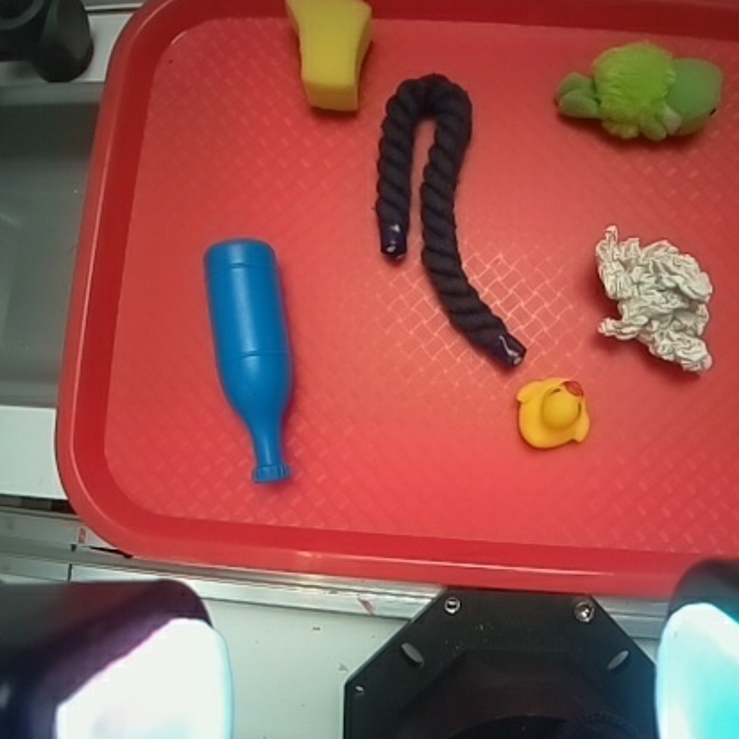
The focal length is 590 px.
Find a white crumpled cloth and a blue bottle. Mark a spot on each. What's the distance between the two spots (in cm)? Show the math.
White crumpled cloth: pixel (659, 299), depth ≈ 26.0 cm
Blue bottle: pixel (251, 353), depth ≈ 26.9 cm
Difference in the image plane ≈ 18.5 cm
Depth difference = 26.9 - 26.0 = 0.9 cm
Total distance = sqrt(difference in the image plane^2 + depth difference^2) = sqrt(18.5^2 + 0.9^2) = 18.5 cm
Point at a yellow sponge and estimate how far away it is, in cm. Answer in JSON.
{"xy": [330, 42], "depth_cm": 28.5}
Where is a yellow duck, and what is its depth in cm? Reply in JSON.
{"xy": [555, 416], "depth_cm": 27.7}
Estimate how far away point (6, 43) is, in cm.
29.9
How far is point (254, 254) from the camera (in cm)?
27.6
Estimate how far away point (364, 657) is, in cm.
28.8
